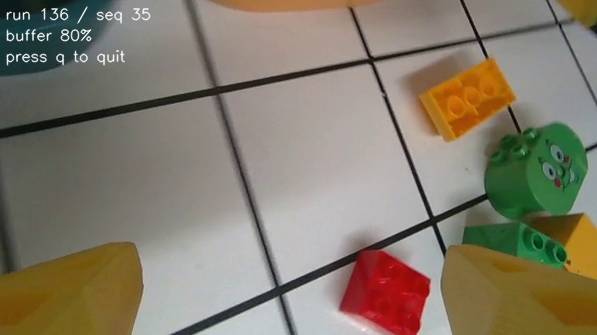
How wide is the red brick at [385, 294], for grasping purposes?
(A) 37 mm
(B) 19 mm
A
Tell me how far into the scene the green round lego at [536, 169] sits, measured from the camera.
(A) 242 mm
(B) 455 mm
A
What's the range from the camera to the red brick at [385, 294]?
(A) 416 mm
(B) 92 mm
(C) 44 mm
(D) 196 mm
D
